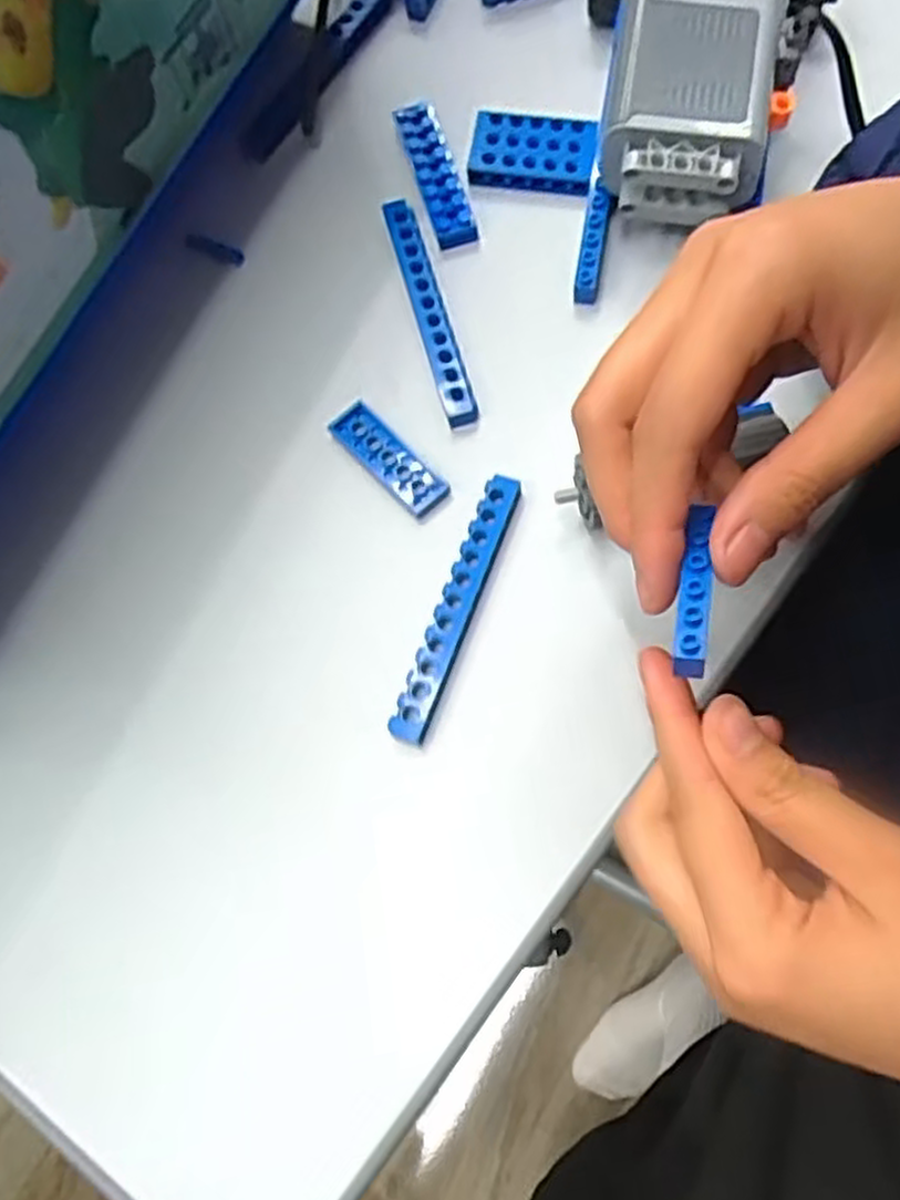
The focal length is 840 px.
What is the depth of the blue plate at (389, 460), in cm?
29.2
